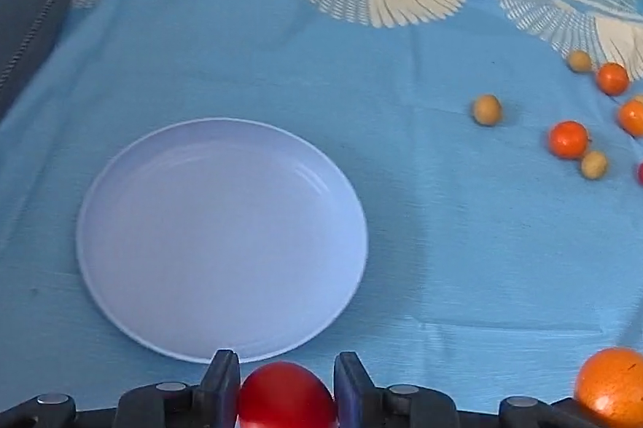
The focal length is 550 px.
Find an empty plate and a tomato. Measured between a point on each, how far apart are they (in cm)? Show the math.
Empty plate: pixel (130, 248), depth ~ 35.7 cm
Tomato: pixel (286, 427), depth ~ 12.9 cm
Offset across the image ~ 11.4 cm
Depth offset = 35.7 - 12.9 = 22.8 cm
Distance = sqrt(offset across the image**2 + depth offset**2) = sqrt(11.4**2 + 22.8**2) = 25.5 cm
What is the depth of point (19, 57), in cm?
42.2
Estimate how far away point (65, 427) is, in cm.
8.6
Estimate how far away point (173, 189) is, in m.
0.387
